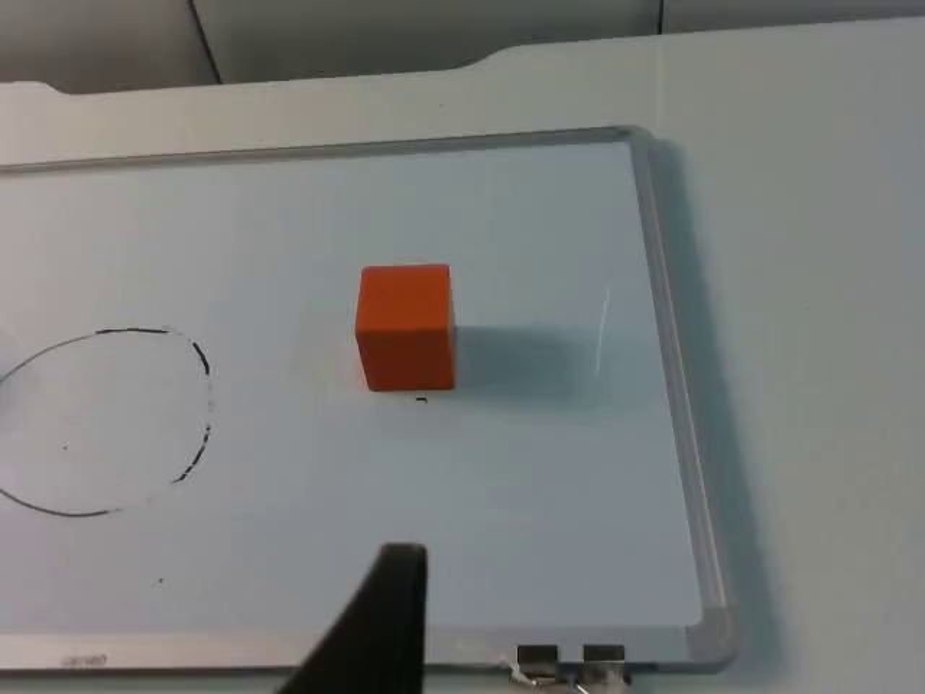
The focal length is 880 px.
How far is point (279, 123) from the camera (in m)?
0.69
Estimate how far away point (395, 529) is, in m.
0.44
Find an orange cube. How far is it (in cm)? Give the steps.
Pixel: (406, 300)
Endpoints: (403, 267), (406, 389)
Span in pixels = sqrt((406 - 403)^2 + (389 - 267)^2) = 122 px
Real span ≈ 6.8 cm
Distance from the camera = focal length * real span / span in pixels = 880 * 6.8 / 122 = 49.0 cm
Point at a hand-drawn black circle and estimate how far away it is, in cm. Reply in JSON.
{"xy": [107, 411], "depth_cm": 50.3}
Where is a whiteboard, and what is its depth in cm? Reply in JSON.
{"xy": [213, 456], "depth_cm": 47.6}
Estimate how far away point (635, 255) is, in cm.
54.7
